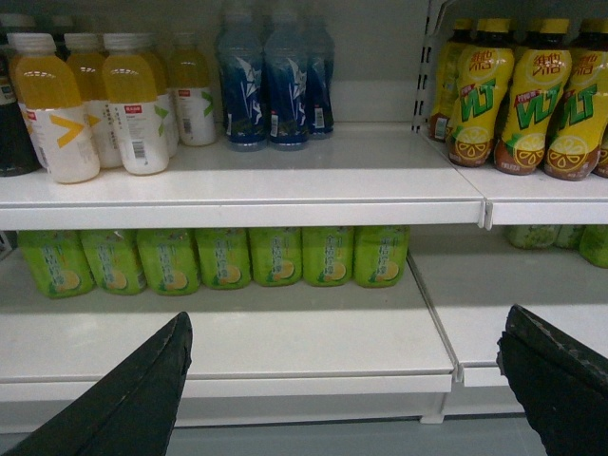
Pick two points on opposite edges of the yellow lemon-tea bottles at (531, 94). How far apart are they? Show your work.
Physical span ~ 6.5 cm
Endpoints: (510, 88), (557, 102)
Span in the image = sqrt((557 - 510)**2 + (102 - 88)**2) = 49 px
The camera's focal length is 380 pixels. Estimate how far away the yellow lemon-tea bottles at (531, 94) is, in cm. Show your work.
Depth = focal length * physical span / span in the image = 380 * 6.5 / 49 = 50.4 cm
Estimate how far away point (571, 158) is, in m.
0.540
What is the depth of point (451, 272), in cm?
79.2
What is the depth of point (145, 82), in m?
0.512
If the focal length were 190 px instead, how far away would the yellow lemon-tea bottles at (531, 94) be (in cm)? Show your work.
Depth = focal length * physical span / span in the image = 190 * 6.5 / 49 = 25.2 cm
